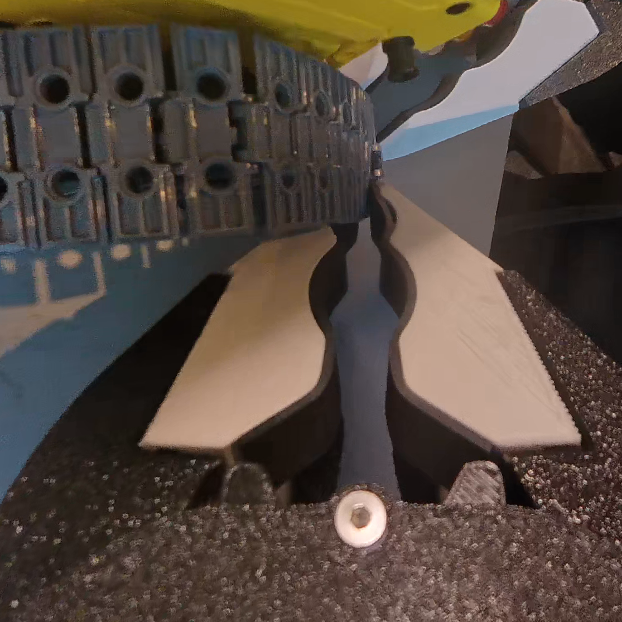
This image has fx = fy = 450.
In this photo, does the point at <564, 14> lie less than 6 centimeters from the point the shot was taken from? No.
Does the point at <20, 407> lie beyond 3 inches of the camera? Yes.
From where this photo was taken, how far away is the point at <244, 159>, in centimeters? 7.8 centimeters.
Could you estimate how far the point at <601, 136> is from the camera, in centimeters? 35.6 centimeters.
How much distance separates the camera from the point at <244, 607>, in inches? 2.1 inches.
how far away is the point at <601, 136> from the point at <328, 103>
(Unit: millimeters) 392 millimeters.
